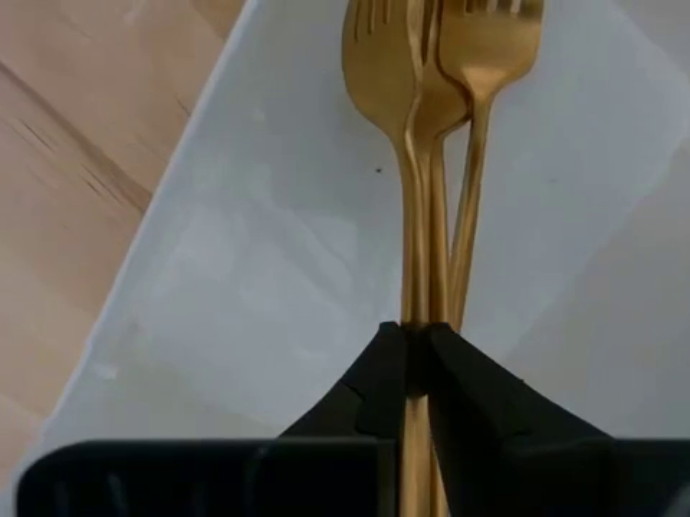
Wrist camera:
[INFO] lens-to-gold fork at (414, 171) distance: 10.4 centimetres
[INFO] pixel (84, 414) vs pixel (2, 59) nearer: Pixel (2, 59)
[INFO] camera distance pixel (233, 184) minus pixel (396, 392): 7.4 centimetres
[INFO] Distance (the gold fork at (414, 171), pixel (396, 392)): 5.2 centimetres
[INFO] pixel (462, 463) camera distance: 7.8 centimetres
[INFO] depth to pixel (577, 129): 14.3 centimetres
[INFO] camera range to pixel (154, 36): 12.6 centimetres
